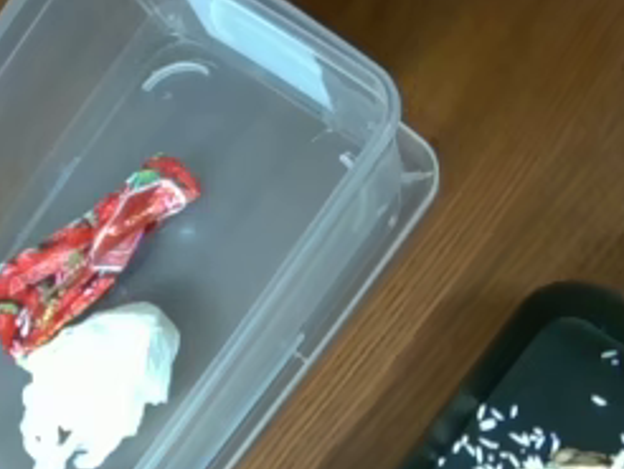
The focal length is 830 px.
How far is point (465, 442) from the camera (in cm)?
36.8
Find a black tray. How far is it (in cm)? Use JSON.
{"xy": [579, 348], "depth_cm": 35.6}
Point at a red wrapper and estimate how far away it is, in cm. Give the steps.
Pixel: (49, 282)
Edges: (72, 223), (113, 281)
Size in pixels = sqrt((113 - 72)^2 + (281 - 223)^2) = 71 px
Actual size ≈ 3.9 cm
Depth = focal length * actual size / size in pixels = 830 * 3.9 / 71 = 45.6 cm
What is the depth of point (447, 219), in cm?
38.6
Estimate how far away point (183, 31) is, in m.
0.445
